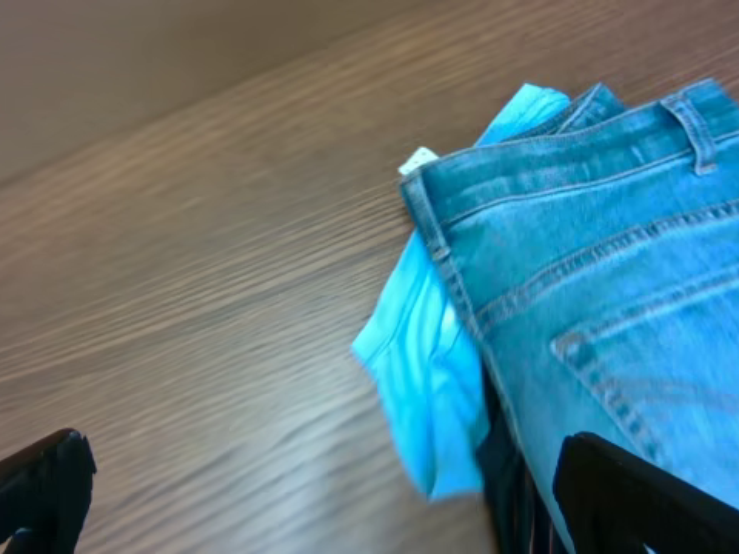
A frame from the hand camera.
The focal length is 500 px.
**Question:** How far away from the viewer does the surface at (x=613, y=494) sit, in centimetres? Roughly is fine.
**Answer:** Roughly 8 cm from the viewpoint.

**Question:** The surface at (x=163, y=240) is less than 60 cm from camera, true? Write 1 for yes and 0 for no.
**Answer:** 1

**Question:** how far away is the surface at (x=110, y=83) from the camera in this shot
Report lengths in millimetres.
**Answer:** I'd estimate 379 mm.

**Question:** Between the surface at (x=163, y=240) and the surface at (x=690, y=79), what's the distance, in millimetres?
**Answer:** Looks like 381 mm.

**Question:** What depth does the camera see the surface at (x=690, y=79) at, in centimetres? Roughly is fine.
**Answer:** 36 cm, roughly.

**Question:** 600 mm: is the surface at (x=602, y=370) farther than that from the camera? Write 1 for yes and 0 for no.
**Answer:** 0

